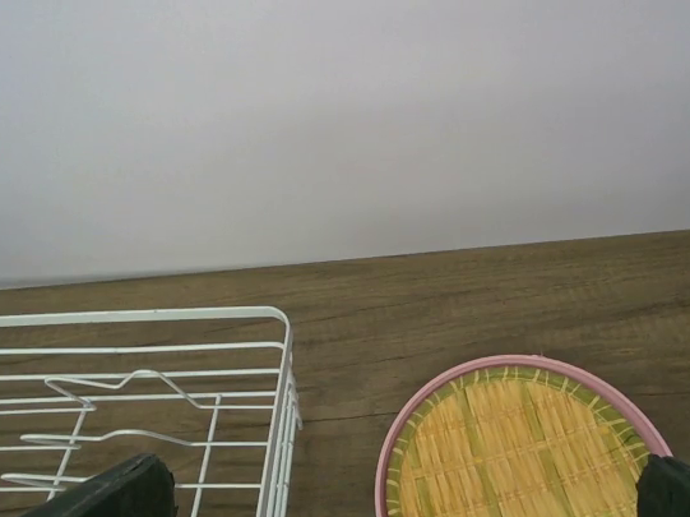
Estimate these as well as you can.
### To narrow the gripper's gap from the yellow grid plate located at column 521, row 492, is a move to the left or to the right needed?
right

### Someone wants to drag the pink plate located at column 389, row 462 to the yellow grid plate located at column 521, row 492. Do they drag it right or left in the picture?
right

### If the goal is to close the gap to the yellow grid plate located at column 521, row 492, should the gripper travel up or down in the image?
down

